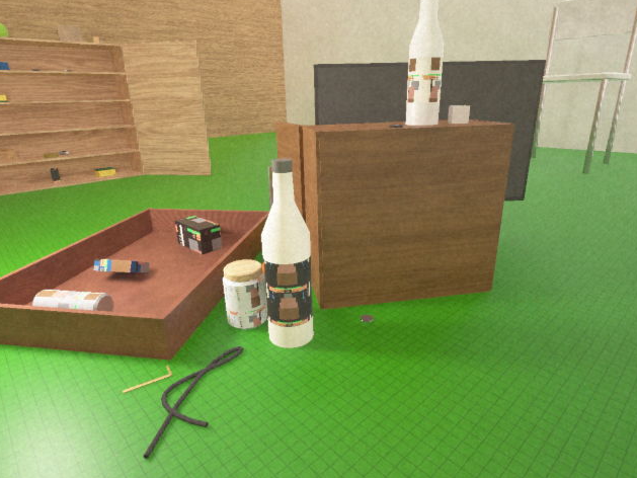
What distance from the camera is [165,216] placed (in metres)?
1.206

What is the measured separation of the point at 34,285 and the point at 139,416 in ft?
1.613

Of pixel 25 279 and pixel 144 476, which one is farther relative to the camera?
pixel 25 279

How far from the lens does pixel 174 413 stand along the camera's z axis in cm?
50.7

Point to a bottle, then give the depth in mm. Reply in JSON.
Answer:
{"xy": [425, 66], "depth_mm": 692}

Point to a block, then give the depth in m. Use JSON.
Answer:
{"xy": [459, 114], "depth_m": 0.740}

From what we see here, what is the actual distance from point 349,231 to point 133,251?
0.667m

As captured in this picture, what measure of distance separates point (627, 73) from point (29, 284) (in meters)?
2.660

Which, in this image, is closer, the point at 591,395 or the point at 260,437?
the point at 260,437

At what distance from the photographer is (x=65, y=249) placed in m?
0.894

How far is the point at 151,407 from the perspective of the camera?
0.526 meters

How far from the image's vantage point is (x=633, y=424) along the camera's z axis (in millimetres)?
480

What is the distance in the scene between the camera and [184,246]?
109.5 cm

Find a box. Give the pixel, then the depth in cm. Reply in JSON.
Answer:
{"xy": [122, 265], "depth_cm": 86.7}

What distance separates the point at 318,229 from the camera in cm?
70.5

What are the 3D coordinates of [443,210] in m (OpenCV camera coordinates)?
(0.233, -0.054, 0.730)

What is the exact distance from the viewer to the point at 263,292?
2.286ft

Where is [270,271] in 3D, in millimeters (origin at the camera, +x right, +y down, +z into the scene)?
(-73, 51, 606)

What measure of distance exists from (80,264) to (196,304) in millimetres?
430

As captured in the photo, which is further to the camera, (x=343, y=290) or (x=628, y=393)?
(x=343, y=290)
